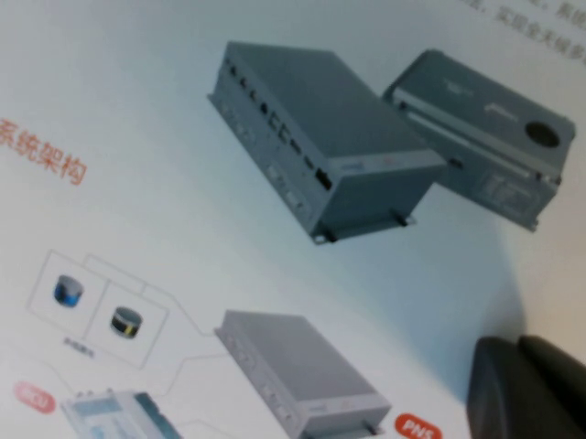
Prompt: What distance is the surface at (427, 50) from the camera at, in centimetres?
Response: 11.9 centimetres

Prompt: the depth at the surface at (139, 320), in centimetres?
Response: 13.6 centimetres

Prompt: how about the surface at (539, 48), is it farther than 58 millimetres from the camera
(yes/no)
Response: yes

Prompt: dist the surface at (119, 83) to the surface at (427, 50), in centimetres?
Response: 6.8 centimetres

